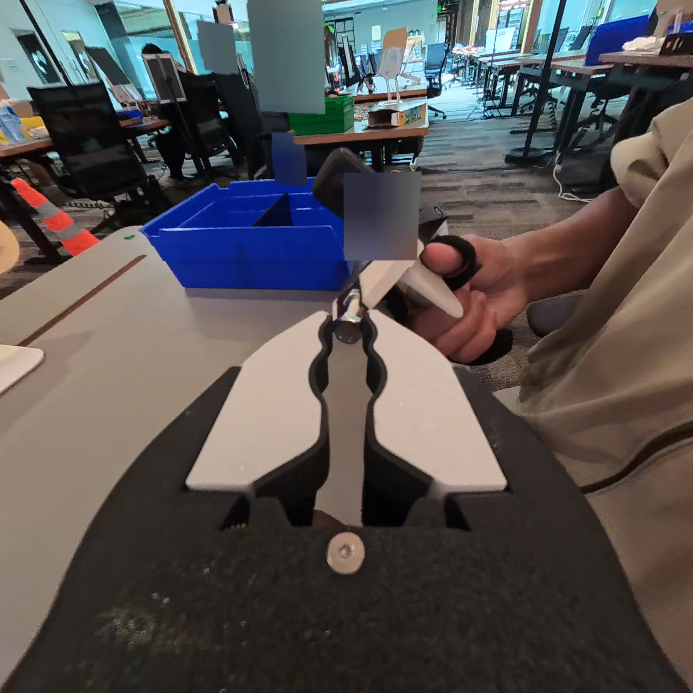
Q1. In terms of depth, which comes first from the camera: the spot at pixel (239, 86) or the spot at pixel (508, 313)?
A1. The spot at pixel (508, 313) sits closer.

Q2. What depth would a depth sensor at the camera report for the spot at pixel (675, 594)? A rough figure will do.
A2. It's about 16 cm away.

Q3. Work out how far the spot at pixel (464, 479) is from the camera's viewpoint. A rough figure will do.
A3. Roughly 6 cm from the viewpoint.

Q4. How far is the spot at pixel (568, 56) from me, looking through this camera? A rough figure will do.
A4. Approximately 288 cm.

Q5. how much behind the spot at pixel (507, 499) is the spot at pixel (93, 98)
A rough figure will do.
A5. 200 cm behind.

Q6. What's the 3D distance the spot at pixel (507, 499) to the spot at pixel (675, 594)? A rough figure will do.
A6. Straight line: 20 cm.

